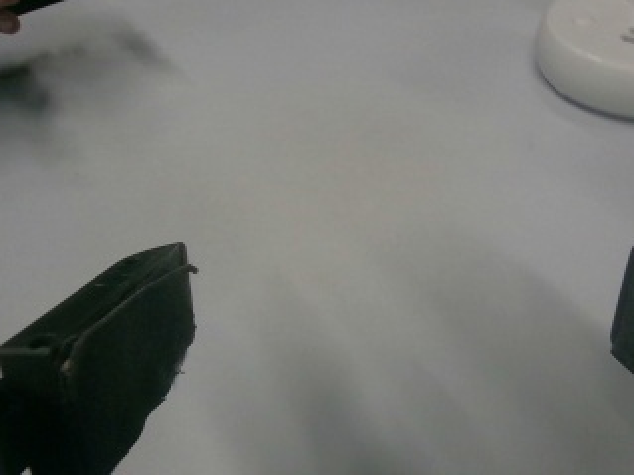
Input: camera to pixel (x=102, y=281) distance pls
Roughly is fine.
Output: About 8 centimeters.
Input: depth from camera for pixel (x=456, y=299)
Roughly is fine.
Output: About 16 centimeters.
Input: What distance separates pixel (x=489, y=197) from the camera? Roughly is fine.
Output: About 19 centimeters.
Input: Guess how far pixel (x=563, y=46) is from the lens. Roughly is fine.
Output: About 21 centimeters.
